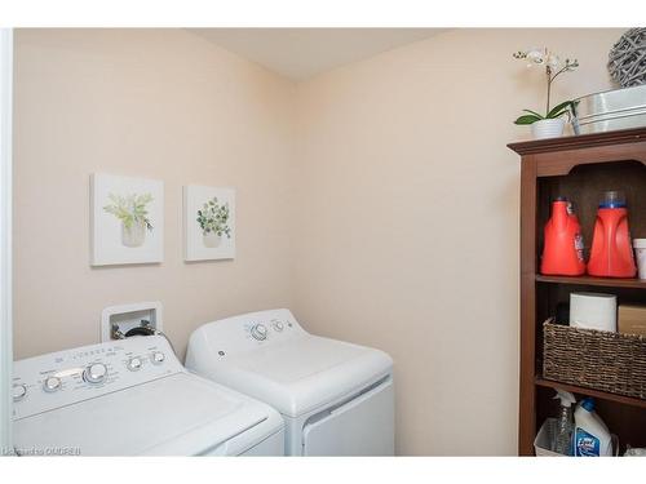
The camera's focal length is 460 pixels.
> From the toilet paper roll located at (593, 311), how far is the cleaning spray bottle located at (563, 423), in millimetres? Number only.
434
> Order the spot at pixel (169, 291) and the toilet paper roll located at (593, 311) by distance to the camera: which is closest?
toilet paper roll located at (593, 311)
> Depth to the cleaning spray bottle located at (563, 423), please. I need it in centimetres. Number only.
157.9
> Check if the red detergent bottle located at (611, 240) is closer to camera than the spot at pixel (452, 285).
Yes
